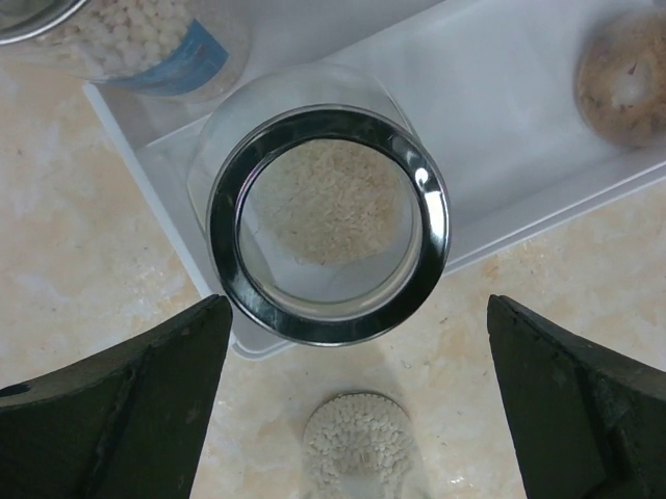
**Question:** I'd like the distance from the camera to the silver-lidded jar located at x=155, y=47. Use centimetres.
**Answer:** 11.7cm

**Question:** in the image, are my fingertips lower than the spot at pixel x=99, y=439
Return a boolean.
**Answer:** False

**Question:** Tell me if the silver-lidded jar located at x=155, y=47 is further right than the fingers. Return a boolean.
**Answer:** False

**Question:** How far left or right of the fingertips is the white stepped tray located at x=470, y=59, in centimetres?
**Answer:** Right 5.6cm

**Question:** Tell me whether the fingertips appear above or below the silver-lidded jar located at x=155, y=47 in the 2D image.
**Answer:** Below

